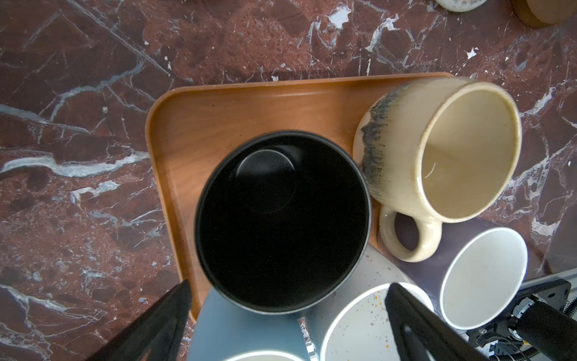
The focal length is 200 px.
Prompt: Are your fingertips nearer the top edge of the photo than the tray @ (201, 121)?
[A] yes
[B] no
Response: B

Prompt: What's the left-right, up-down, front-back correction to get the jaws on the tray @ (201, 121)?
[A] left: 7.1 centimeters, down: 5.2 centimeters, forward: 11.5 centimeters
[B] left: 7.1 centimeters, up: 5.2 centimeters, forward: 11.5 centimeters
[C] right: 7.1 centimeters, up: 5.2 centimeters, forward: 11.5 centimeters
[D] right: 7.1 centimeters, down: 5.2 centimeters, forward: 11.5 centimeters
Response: B

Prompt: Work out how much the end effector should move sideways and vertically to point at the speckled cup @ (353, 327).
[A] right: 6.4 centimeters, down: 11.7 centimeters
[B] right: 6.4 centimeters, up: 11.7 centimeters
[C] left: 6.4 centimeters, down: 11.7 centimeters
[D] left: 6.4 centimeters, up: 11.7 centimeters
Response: A

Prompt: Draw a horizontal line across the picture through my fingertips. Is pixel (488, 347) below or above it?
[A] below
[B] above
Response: A

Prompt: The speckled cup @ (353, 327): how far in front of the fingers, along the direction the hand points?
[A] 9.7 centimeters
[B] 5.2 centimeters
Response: B

